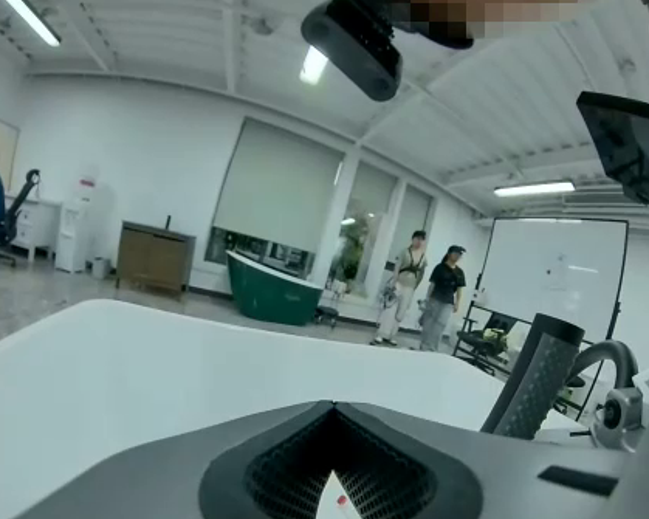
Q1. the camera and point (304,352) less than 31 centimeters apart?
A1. nope

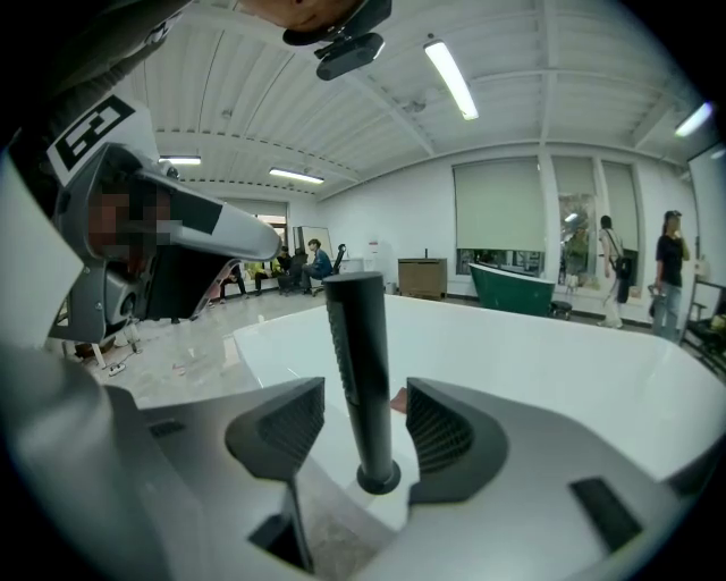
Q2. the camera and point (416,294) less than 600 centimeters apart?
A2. yep

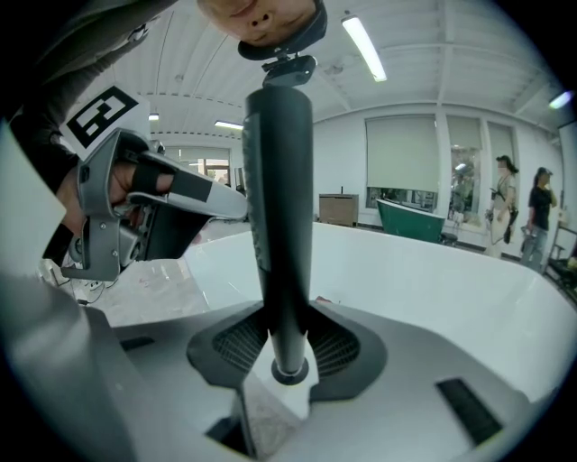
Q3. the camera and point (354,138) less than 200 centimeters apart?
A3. nope

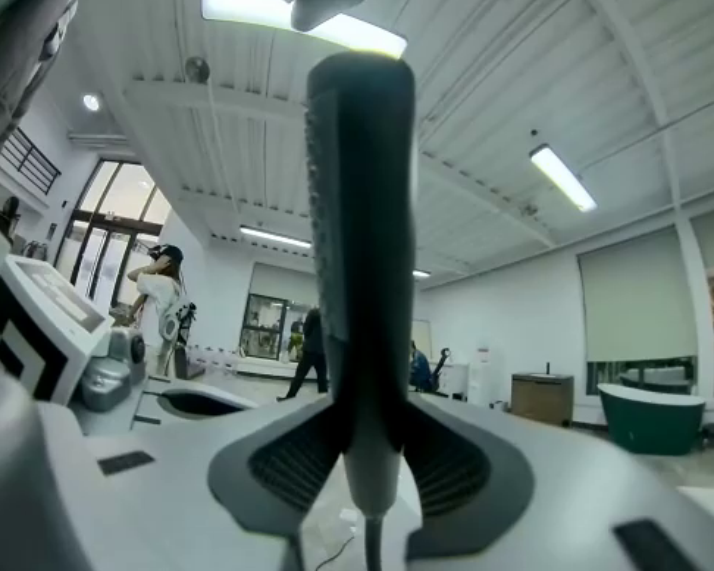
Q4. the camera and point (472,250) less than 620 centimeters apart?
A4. yep

